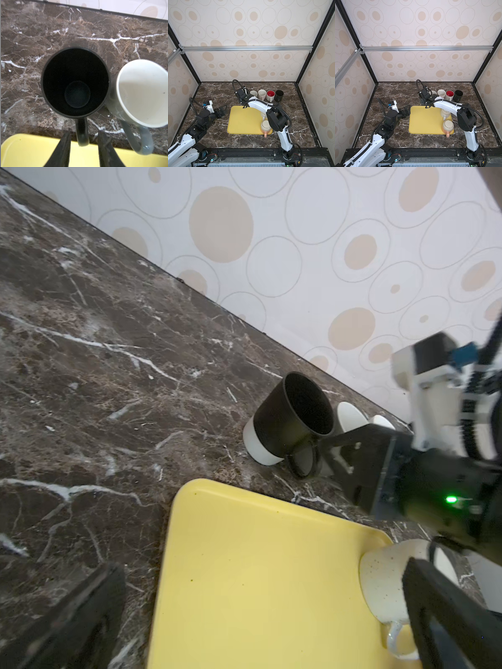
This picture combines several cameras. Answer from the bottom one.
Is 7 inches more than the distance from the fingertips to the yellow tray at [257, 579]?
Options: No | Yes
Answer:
No
